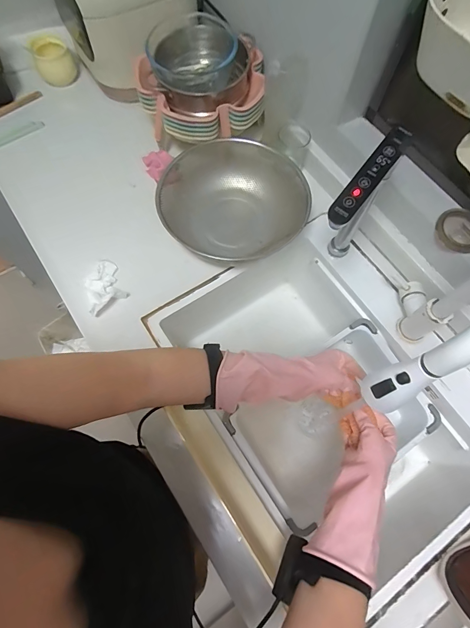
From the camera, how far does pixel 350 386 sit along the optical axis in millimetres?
492

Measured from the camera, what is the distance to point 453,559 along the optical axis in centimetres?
46.4

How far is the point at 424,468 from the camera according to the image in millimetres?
711

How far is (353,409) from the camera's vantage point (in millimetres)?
472

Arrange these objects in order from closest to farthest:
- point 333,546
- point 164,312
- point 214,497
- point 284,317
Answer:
point 333,546 → point 214,497 → point 164,312 → point 284,317

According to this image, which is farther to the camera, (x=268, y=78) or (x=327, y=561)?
(x=268, y=78)

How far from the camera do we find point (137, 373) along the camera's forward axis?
0.350 m

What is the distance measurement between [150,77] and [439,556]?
96.7 cm

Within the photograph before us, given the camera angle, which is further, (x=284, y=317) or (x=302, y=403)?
(x=284, y=317)

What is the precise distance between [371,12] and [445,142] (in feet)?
0.792

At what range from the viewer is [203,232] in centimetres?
69.9

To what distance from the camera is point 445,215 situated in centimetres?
56.6

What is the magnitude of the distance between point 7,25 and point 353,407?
1.093 metres

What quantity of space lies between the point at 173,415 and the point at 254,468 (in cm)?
16.8

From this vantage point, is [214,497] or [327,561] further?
[214,497]

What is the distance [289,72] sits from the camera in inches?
25.26

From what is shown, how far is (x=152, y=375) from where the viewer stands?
36.0cm

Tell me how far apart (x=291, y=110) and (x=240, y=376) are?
0.576 m

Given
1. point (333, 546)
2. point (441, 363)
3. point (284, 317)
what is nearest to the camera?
point (441, 363)

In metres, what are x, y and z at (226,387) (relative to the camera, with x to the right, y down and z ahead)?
(-0.010, 0.092, 0.401)

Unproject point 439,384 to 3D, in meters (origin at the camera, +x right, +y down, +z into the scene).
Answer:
(0.378, 0.132, 0.594)

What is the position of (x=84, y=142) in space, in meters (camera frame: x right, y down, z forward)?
(-0.356, -0.403, 0.817)

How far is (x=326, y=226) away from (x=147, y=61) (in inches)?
19.00
